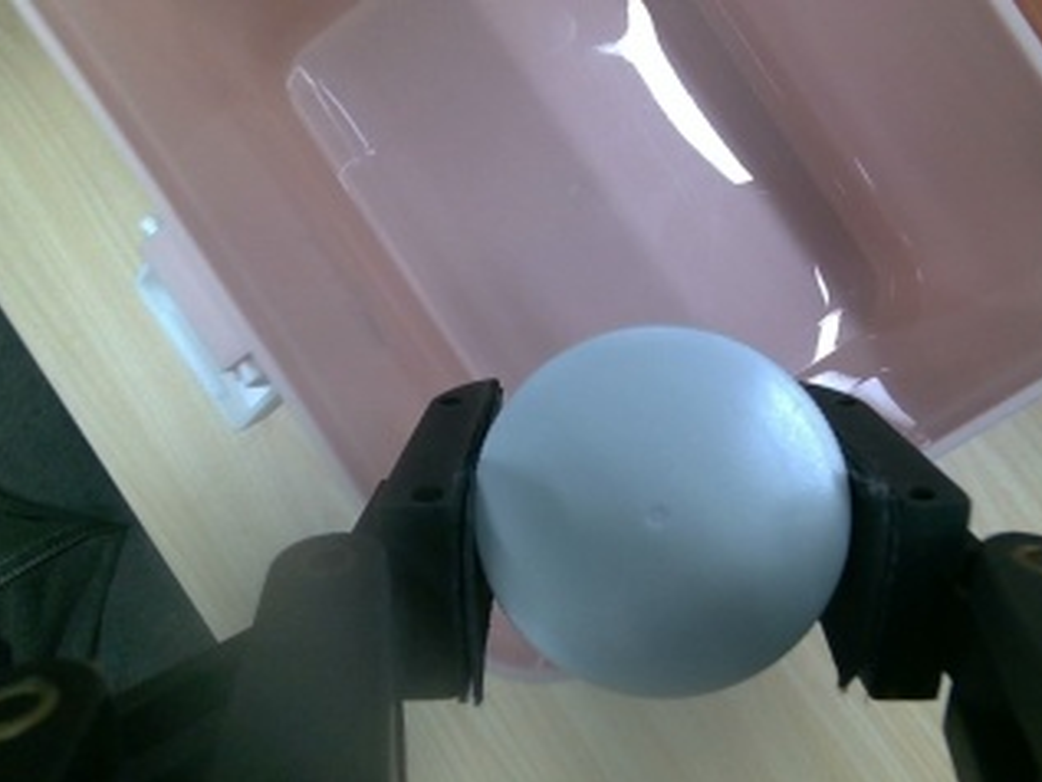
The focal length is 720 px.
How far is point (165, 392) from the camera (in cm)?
28.4
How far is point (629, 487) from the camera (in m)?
0.078
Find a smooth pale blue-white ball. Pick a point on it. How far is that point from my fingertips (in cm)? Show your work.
Where the fingertips would meet: at (633, 435), depth ≈ 11.2 cm
Smooth pale blue-white ball: at (662, 501), depth ≈ 7.7 cm
Ahead = object depth − fingertip depth = 7.7 − 11.2 = -3.5 cm
Right of the fingertips ≈ 0.0 cm
Down from the fingertips ≈ 0.5 cm
Total distance = √(ahead² + right² + down²) = √((-3.5)² + 0.0² + 0.5²) = 3.5 cm
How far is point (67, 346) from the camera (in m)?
0.286
